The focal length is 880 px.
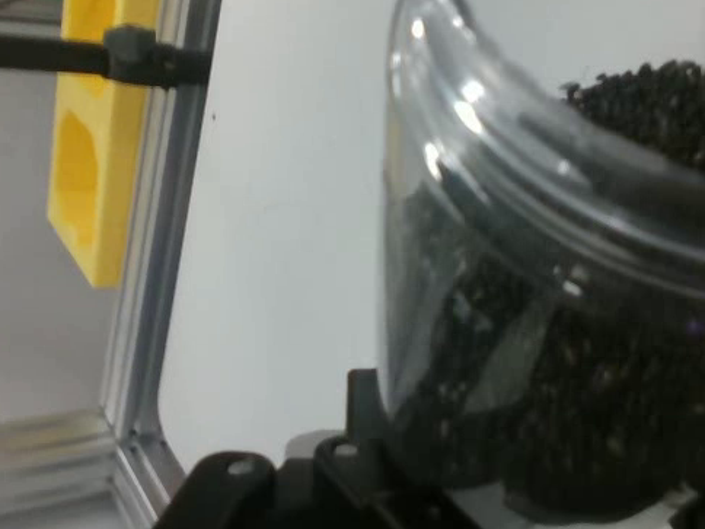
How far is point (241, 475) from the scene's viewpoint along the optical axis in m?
0.130

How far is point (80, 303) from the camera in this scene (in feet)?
3.406

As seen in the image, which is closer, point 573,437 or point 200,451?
point 573,437

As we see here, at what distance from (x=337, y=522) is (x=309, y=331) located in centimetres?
34.6

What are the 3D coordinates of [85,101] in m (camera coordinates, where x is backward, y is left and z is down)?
(-0.750, 0.226, -0.138)

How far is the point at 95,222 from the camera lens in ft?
2.438

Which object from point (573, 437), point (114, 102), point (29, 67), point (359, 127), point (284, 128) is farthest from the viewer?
point (114, 102)

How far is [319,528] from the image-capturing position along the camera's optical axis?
0.131m

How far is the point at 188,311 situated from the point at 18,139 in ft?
2.783

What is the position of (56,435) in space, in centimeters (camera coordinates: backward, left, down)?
(-78.2, 25.9, 14.9)

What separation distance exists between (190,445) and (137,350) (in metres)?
0.174

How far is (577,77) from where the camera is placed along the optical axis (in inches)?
12.25

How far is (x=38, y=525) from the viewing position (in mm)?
754

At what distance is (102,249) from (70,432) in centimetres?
17.1

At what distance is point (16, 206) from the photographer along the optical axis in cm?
116.9

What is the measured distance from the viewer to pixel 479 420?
12.5 cm

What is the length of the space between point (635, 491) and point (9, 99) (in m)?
1.435

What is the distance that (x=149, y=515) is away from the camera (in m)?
0.731

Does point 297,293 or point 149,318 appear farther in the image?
point 149,318

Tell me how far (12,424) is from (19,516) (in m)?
0.079

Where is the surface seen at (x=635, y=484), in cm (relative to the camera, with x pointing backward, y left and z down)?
(-12.2, -3.9, 3.0)

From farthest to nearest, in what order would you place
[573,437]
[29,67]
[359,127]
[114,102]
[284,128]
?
[114,102] → [29,67] → [284,128] → [359,127] → [573,437]

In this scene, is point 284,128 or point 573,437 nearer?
point 573,437
